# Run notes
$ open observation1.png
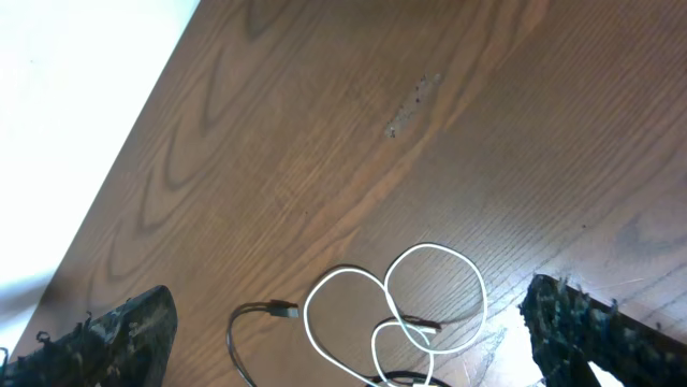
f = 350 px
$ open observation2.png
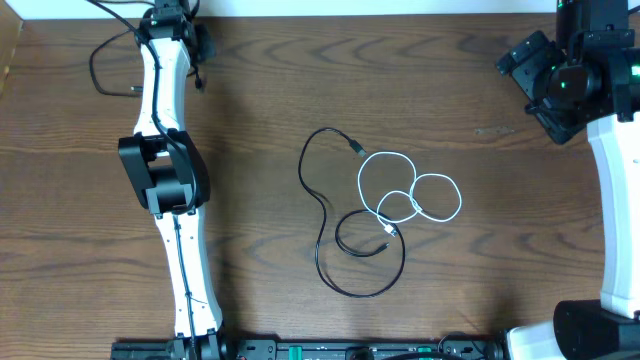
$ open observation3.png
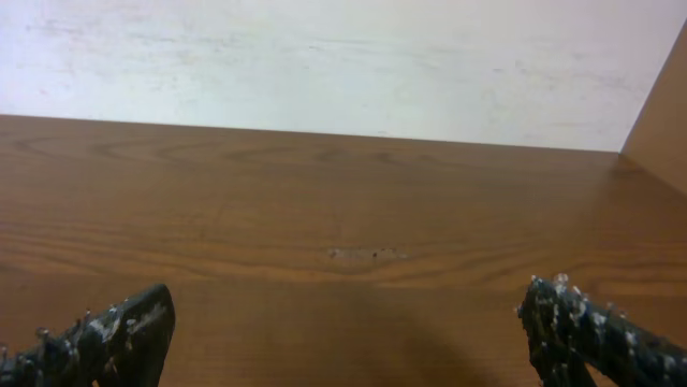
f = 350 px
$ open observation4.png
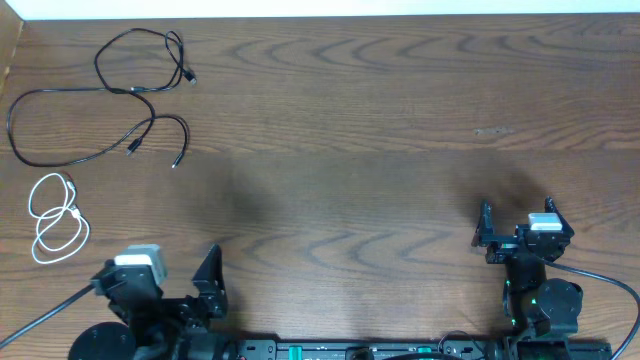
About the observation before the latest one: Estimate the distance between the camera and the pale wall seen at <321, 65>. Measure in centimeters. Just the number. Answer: 55.6
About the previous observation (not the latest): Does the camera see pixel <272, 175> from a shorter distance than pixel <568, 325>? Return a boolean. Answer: False
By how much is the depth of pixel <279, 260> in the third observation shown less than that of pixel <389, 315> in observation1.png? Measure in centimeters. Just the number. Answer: 5.7
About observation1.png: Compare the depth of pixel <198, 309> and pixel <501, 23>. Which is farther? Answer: pixel <198, 309>
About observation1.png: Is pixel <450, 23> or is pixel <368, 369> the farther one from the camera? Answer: pixel <368, 369>
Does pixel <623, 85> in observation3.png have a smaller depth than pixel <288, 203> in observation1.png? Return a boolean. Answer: False
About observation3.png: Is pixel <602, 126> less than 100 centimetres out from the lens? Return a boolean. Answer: True
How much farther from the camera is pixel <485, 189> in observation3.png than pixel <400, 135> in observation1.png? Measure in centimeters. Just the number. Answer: 11.4
